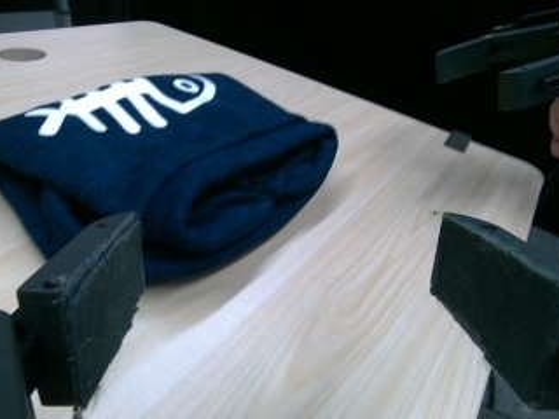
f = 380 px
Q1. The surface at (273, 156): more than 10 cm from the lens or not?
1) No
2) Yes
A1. 2)

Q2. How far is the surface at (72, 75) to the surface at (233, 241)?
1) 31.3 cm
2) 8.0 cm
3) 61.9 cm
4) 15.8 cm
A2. 1)

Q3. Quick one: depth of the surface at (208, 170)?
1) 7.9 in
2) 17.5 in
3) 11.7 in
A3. 1)

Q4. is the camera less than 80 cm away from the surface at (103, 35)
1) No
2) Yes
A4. 2)

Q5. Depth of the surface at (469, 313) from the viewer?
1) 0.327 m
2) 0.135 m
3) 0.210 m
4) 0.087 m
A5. 4)

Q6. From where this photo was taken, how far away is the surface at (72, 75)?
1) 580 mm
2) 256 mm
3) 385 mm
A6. 3)

